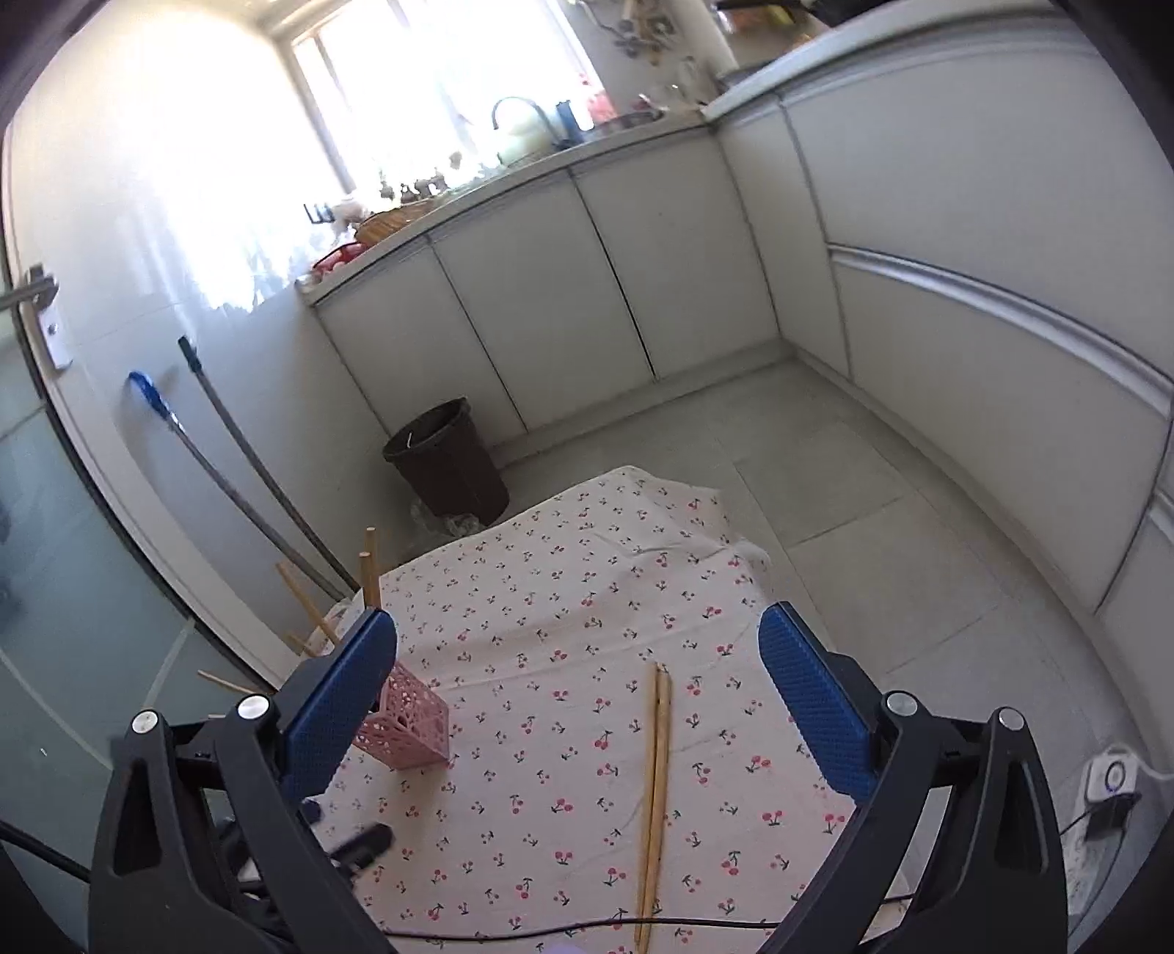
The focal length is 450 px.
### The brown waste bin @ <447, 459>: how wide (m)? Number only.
0.219

